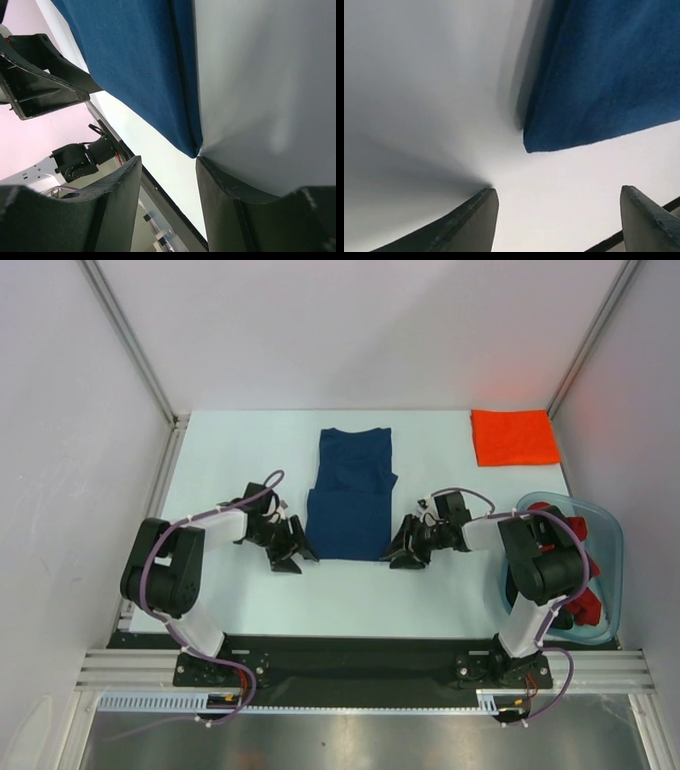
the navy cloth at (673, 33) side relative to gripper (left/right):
Right.
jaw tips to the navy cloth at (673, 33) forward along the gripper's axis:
3.8 centimetres.
